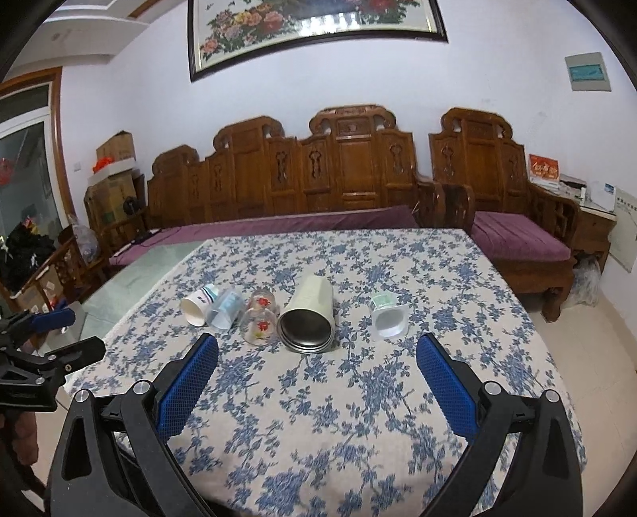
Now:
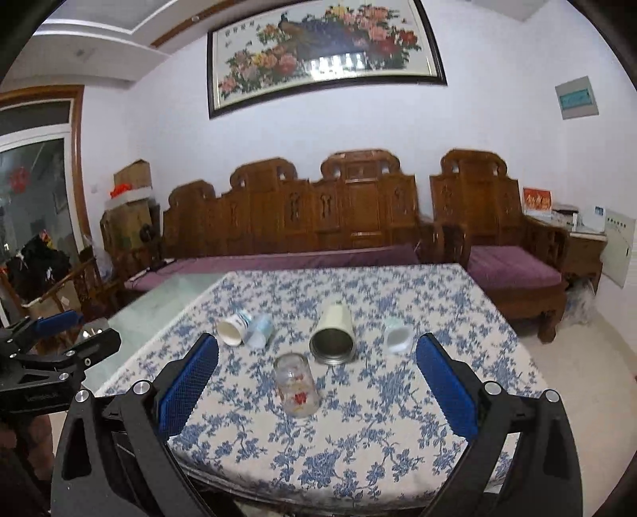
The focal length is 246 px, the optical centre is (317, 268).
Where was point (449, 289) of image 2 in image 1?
[452, 258]
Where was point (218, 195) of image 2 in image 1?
[201, 159]
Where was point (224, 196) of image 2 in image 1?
[208, 160]
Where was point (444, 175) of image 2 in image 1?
[444, 134]
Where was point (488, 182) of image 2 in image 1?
[492, 144]
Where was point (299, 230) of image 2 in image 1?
[287, 191]
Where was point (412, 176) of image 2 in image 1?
[409, 133]
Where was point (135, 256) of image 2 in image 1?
[119, 230]
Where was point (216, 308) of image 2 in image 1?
[187, 281]
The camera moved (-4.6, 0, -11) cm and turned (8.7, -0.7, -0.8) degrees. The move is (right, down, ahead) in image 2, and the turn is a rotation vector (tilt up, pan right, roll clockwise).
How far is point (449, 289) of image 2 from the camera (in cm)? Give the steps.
Match in image 1: (452, 258)
Lens distortion: too large to triangulate
Depth by eye: about 69.1 cm
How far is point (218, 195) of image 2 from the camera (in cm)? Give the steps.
Match in image 1: (201, 159)
Lens distortion: too large to triangulate
Depth by eye: about 180.7 cm
